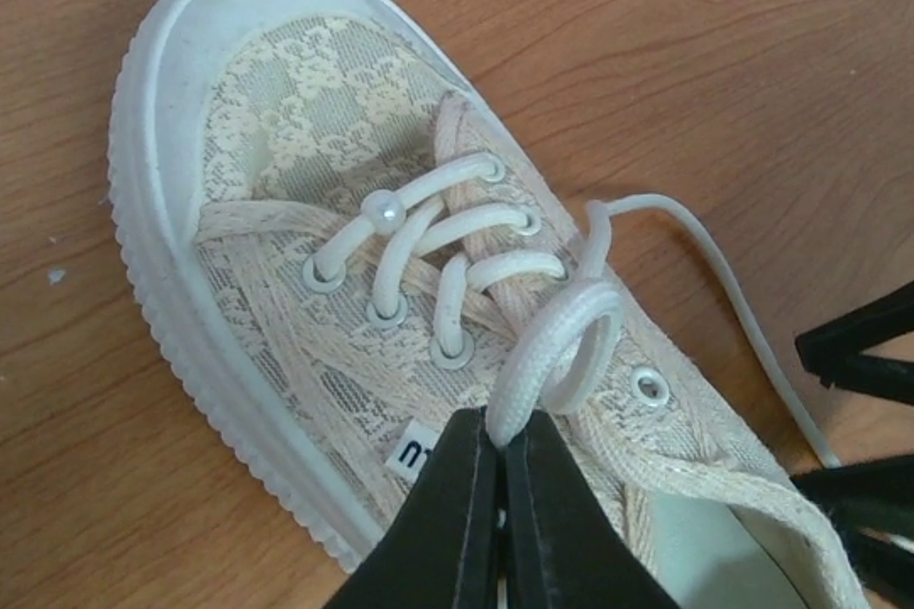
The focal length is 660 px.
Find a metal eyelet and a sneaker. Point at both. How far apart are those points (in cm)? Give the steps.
Metal eyelet: at (649, 386), depth ≈ 13.4 cm
Sneaker: at (356, 261), depth ≈ 14.3 cm
Difference across the image ≈ 6.6 cm
Depth difference = 14.3 - 13.4 = 0.9 cm
Total distance = √(difference across the image² + depth difference²) = √(6.6² + 0.9²) = 6.7 cm
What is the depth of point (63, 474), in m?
0.151
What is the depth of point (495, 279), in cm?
14.1
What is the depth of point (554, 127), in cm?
23.5
